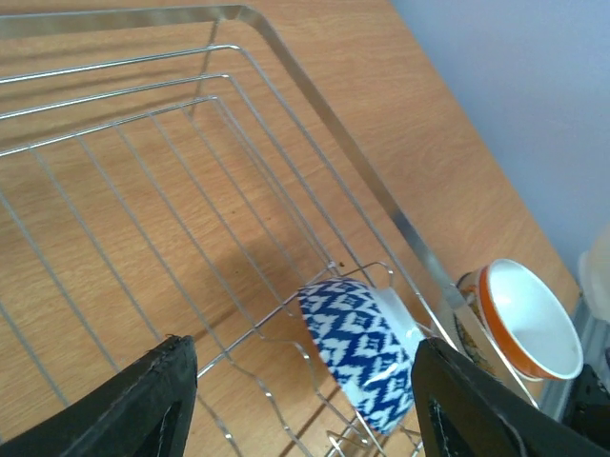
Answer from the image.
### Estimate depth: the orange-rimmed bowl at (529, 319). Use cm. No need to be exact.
39 cm

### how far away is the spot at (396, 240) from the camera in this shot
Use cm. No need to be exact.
44 cm

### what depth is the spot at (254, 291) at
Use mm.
320 mm

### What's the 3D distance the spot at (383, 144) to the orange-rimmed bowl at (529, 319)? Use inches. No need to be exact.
11 in

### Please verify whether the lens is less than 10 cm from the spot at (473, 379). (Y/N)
Y

